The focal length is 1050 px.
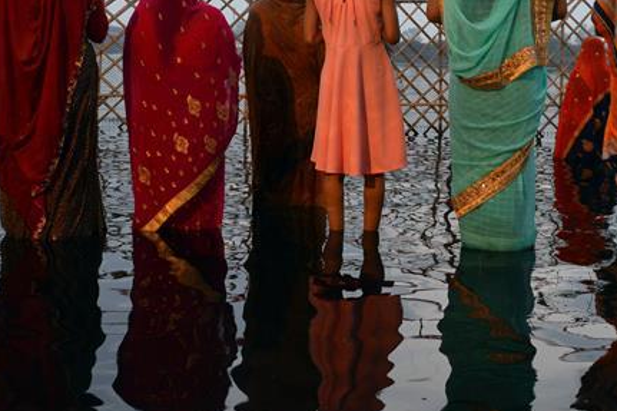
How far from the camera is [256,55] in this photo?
520 cm

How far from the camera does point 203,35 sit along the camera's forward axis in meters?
4.36

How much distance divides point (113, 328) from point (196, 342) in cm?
29

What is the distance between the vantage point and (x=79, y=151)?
4.29 metres

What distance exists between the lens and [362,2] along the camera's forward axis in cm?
416

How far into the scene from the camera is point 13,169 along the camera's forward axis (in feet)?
14.0

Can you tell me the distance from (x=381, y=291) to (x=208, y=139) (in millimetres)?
1213

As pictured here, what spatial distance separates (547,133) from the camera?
10839mm

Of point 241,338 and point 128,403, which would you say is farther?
point 241,338

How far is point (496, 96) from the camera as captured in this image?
157 inches

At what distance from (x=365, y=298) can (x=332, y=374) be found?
2.61ft

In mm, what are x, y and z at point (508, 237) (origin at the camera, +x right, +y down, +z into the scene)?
(790, 124, 4130)

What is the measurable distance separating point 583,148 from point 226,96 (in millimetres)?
3239

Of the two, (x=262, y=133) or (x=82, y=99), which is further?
(x=262, y=133)

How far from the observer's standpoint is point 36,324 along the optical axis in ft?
10.5

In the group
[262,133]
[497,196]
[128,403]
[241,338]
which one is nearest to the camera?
[128,403]

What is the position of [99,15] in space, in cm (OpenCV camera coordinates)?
(-84, -77, 425)

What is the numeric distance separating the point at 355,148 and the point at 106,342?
62.7 inches

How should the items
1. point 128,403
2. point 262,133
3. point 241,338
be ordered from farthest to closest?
point 262,133, point 241,338, point 128,403

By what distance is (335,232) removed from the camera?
4339mm

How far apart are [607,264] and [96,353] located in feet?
6.88

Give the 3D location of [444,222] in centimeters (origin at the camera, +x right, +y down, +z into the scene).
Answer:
(65, 8, 501)
